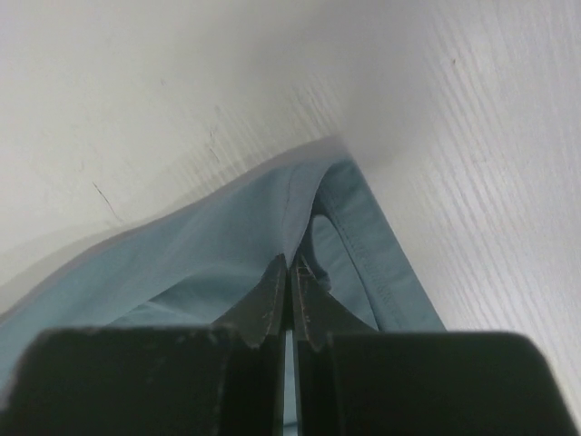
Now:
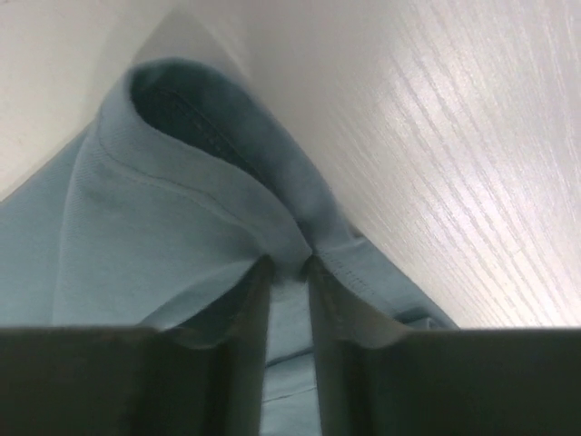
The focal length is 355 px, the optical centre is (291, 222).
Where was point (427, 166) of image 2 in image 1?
[492, 297]
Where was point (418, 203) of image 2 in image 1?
[482, 318]
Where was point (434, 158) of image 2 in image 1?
[497, 294]
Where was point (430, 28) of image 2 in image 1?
[508, 229]
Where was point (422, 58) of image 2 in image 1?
[500, 241]
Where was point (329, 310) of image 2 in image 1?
on the gripper
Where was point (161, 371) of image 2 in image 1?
on the gripper
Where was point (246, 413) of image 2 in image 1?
on the gripper
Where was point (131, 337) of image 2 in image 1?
on the gripper
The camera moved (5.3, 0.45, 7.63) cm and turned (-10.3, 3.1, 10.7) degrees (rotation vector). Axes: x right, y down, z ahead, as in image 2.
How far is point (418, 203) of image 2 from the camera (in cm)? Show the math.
Same point in image 1: (482, 318)
Lens distortion: small
Corrected for the turn = (482, 318) rotated by (10.3, -3.1, -10.7) degrees = (462, 218)
Shift in x = 462 - 418 = 44 px
Pixels from centre = 462 - 291 = 171 px
Depth = (focal length * move right - pixels from centre * move ahead) / shift = (355 * 5.3 - 171 * 7.63) / 44 = (1881.5 - 1304.73) / 44 = 576.77 / 44 = 13.1 cm
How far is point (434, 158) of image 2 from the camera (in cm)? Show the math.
Same point in image 1: (497, 294)
Lens distortion: small
Corrected for the turn = (497, 294) rotated by (10.3, -3.1, -10.7) degrees = (474, 192)
Shift in x = 474 - 434 = 40 px
Pixels from centre = 474 - 291 = 183 px
Depth = (focal length * move right - pixels from centre * move ahead) / shift = (355 * 5.3 - 183 * 7.63) / 40 = (1881.5 - 1396.29) / 40 = 485.21 / 40 = 12.1 cm
